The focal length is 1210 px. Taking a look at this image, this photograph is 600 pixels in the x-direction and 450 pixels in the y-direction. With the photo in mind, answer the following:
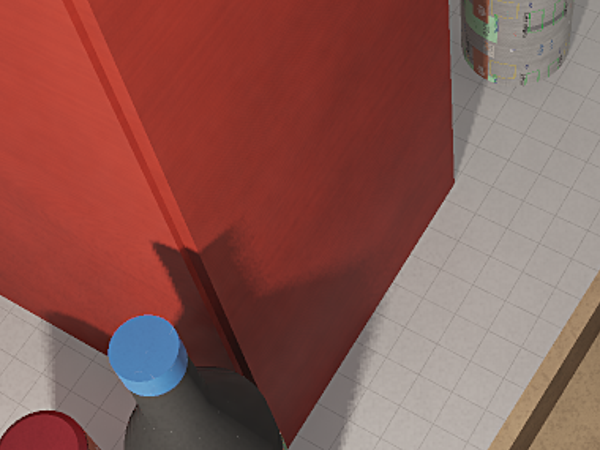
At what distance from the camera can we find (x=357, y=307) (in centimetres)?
79.2

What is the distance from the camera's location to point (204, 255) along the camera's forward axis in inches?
21.61

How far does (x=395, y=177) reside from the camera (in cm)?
74.4

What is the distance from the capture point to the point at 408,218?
806 millimetres

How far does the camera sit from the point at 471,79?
912 mm

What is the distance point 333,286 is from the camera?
2.397ft

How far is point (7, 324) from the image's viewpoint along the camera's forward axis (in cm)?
86.3

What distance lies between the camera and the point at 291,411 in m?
0.763
